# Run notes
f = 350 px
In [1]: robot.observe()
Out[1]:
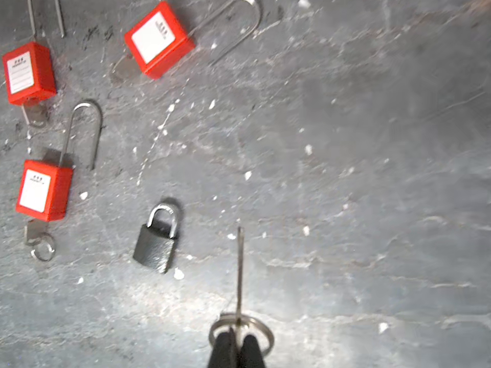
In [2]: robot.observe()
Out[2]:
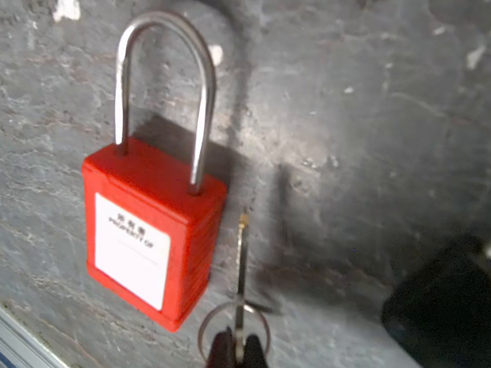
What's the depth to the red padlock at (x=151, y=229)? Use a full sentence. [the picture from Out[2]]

In camera coordinates, the red padlock at (x=151, y=229) has a depth of 94 mm.

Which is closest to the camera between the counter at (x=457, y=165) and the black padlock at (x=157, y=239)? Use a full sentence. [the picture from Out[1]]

Measured from the camera, the closer of the counter at (x=457, y=165) and the black padlock at (x=157, y=239) is the counter.

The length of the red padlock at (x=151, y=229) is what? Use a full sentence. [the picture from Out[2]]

The span of the red padlock at (x=151, y=229) along its longest direction is 84 mm.

